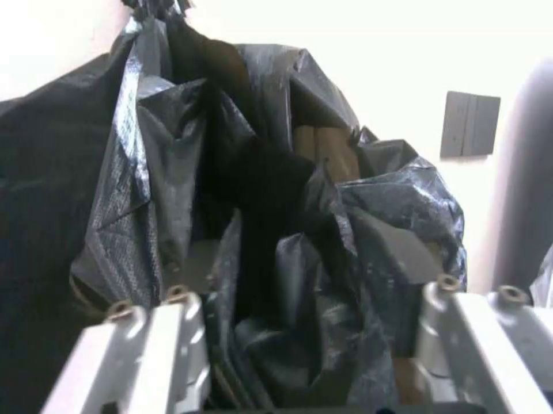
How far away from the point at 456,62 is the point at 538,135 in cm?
32.7

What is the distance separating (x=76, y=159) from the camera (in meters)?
0.202

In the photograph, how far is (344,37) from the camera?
35.9 centimetres

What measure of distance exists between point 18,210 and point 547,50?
0.922m

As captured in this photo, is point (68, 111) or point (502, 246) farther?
point (502, 246)

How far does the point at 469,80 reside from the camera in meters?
0.498

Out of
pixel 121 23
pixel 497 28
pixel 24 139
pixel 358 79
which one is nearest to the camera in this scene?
pixel 24 139

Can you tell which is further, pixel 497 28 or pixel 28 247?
pixel 497 28

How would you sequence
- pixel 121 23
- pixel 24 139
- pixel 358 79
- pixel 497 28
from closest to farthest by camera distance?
1. pixel 24 139
2. pixel 121 23
3. pixel 358 79
4. pixel 497 28

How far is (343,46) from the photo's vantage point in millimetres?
361

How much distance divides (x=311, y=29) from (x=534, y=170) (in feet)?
2.022

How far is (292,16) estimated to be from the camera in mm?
322

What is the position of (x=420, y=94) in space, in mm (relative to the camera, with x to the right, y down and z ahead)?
(230, -138, 442)

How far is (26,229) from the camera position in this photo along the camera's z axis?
194 millimetres

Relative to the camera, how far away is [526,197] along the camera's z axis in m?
0.631

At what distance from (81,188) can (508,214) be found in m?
0.817

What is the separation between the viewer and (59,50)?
234 millimetres

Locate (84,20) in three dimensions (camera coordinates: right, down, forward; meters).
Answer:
(-0.164, -0.122, 0.238)

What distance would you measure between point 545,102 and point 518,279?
1.019 ft

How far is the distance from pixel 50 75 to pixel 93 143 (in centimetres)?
7.9

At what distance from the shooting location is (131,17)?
225mm

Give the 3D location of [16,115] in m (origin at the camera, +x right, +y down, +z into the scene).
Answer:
(-0.172, -0.047, 0.184)
